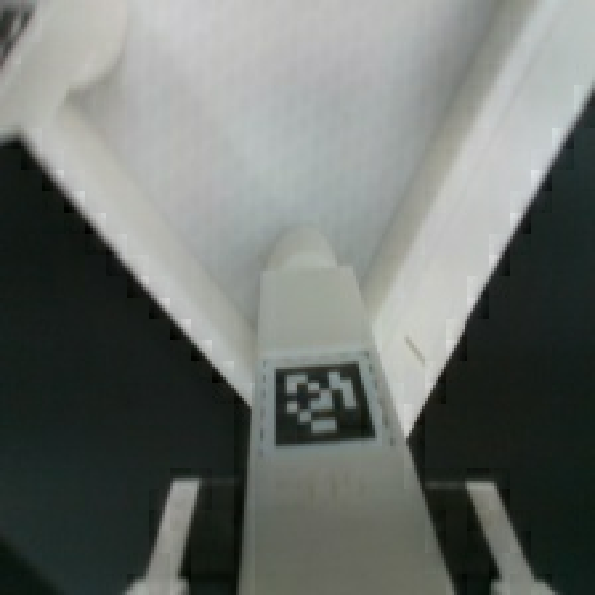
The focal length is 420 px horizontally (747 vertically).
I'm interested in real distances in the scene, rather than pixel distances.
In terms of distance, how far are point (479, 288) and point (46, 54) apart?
143 millimetres

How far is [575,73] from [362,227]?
8.0cm

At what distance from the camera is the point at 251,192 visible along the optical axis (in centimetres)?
16.8

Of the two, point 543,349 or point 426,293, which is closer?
point 426,293

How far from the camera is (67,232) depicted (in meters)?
0.168

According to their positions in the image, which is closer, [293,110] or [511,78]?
[511,78]

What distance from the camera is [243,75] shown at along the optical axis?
16.0 centimetres

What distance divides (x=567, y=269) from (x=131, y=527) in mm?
206

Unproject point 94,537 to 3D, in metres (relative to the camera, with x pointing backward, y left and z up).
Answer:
(-0.192, 0.095, -0.063)

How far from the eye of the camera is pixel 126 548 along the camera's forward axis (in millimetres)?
194

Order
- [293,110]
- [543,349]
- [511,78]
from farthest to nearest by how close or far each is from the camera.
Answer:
[543,349]
[293,110]
[511,78]

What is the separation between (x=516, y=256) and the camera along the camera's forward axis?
0.183m

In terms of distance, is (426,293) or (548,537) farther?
(548,537)

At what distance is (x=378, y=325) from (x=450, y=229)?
3.2cm

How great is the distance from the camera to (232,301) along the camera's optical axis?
0.574ft

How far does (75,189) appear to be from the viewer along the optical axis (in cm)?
13.7

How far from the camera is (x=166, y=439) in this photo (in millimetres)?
186

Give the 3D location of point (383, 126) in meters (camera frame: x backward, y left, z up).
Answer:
(-0.167, -0.033, 0.037)

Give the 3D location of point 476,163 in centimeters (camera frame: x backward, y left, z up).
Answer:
(-14.6, -6.1, 2.5)

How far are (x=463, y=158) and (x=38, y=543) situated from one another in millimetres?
202

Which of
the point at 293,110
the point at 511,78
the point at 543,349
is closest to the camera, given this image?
the point at 511,78

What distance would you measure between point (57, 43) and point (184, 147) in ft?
0.188

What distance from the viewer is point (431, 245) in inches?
5.91
